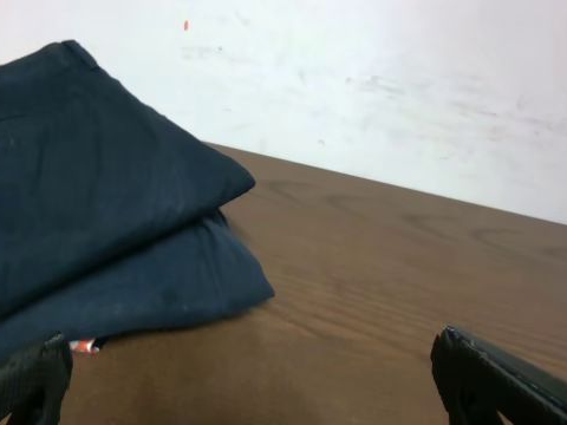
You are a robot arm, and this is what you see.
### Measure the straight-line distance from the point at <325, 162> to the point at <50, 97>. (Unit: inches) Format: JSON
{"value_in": 16.2}

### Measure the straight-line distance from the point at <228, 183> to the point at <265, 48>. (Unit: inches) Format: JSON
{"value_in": 12.2}

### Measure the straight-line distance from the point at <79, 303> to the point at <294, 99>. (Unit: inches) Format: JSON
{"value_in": 16.4}

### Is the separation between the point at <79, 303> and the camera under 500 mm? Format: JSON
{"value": true}

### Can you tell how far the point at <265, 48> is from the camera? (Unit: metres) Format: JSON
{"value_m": 0.529}

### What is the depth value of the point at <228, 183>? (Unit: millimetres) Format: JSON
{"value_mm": 295}

